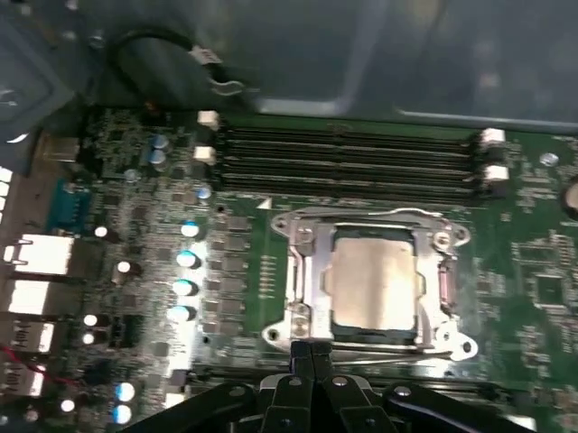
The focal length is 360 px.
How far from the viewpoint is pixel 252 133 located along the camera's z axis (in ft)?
0.644

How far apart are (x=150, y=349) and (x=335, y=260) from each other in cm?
10.0

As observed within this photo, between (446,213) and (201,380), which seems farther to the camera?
(446,213)

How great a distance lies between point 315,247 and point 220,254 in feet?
0.158

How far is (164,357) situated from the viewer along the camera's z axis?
0.171 meters

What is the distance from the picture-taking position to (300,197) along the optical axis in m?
0.191

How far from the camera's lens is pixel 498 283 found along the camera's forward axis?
18.2 centimetres

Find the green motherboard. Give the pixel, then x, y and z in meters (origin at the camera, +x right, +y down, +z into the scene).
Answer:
(533,271), at (0.127, 0.026, 0.183)

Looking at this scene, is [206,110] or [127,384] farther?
[206,110]

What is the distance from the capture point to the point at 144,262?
18.2 cm

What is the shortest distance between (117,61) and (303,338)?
15.2cm

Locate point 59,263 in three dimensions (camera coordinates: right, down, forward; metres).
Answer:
(-0.098, 0.019, 0.153)

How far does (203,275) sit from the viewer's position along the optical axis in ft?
0.592

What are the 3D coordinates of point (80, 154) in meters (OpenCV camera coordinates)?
(-0.101, -0.032, 0.174)

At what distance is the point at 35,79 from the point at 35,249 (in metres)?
0.070

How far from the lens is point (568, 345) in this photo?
17.5 cm

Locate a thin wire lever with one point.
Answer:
(397,358)

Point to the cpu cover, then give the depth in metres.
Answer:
(310,271), 0.177 metres

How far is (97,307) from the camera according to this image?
17.6 cm
